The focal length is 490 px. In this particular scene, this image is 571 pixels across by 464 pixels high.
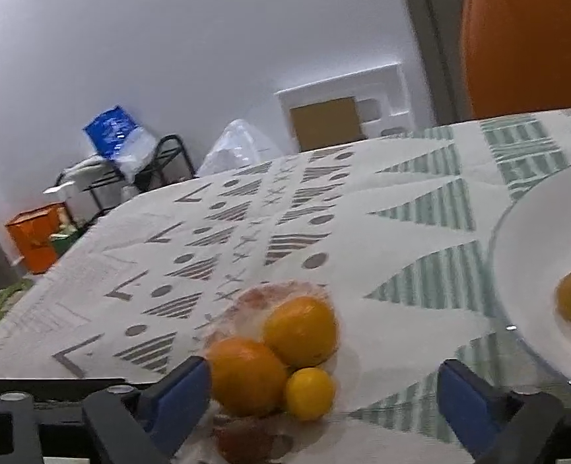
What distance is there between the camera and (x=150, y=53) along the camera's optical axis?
1.821 metres

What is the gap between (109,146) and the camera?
73.50 inches

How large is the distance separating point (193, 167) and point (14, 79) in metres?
1.047

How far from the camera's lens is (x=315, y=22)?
159.2 centimetres

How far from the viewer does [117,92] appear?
1.949m

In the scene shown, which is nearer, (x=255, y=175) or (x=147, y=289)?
(x=147, y=289)

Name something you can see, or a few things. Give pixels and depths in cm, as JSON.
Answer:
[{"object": "white plate", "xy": [539, 221], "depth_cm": 24.2}, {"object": "small yellow fruit", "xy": [309, 393], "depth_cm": 21.8}, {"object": "dark red fruit", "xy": [242, 442], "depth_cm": 20.5}]

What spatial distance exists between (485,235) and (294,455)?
0.585 ft

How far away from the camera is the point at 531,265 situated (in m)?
0.224

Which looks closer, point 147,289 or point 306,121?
point 147,289

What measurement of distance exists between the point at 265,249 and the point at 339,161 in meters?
0.156

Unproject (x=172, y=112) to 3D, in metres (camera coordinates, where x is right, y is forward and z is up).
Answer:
(-0.462, 1.933, 0.485)

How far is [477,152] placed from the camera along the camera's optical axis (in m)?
0.393

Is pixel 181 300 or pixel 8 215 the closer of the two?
pixel 181 300

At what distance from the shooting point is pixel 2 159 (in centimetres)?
233.4

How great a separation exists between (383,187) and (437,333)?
178mm

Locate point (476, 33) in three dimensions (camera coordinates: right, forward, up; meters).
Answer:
(0.246, 0.577, 0.263)

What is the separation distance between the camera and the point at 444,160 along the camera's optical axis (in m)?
0.398
